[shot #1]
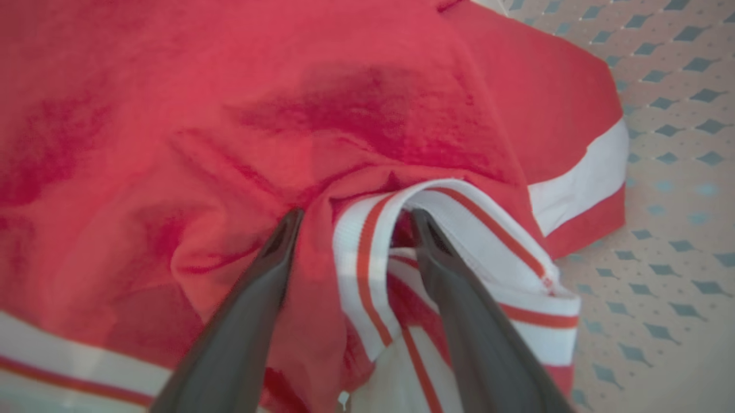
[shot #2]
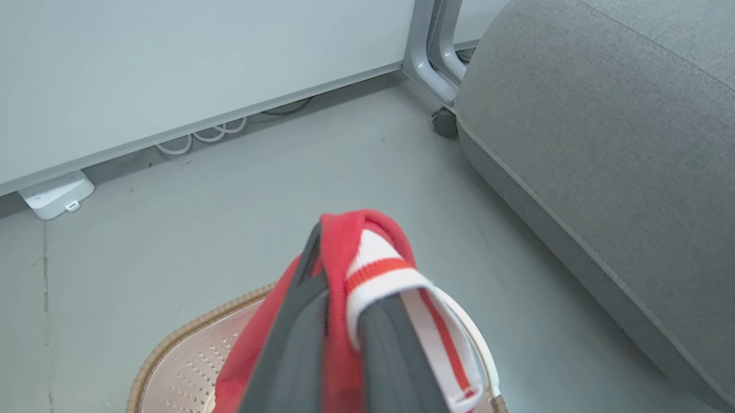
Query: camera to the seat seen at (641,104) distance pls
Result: 34.0 cm
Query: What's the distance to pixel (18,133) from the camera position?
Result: 42.1 cm
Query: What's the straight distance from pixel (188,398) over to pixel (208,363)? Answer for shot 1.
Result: 0.7 cm
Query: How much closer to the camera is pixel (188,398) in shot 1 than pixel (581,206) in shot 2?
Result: 37.8 cm
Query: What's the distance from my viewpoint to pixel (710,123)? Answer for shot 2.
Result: 30.3 cm
